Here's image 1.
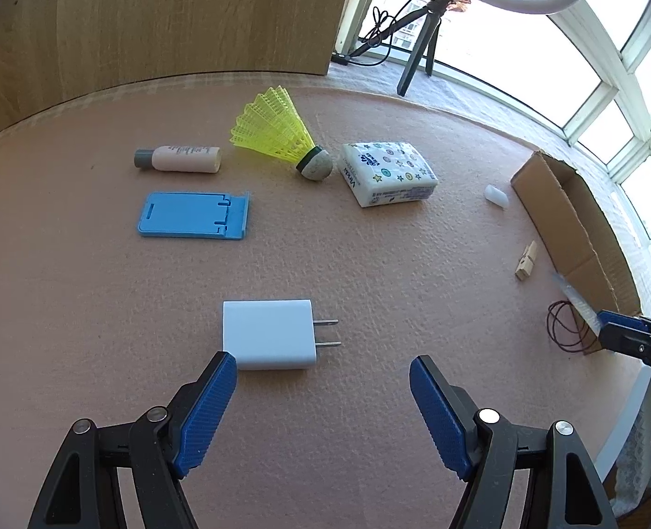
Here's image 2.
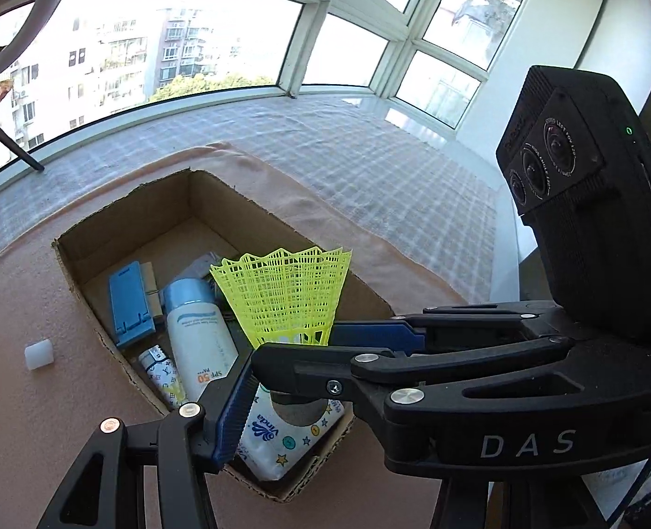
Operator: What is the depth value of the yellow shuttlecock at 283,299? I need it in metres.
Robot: 0.123 metres
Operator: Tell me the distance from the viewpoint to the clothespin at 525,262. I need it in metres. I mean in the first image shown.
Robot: 0.235 metres
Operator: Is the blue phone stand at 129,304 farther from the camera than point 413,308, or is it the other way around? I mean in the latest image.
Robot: point 413,308
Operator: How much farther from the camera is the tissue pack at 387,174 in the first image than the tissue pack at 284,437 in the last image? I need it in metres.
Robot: 0.075 metres
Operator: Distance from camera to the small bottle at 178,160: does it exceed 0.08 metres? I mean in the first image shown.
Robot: yes
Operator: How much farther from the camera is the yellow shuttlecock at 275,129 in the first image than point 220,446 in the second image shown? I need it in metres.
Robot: 0.131 metres
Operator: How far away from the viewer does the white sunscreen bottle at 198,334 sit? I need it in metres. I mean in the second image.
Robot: 0.184 metres
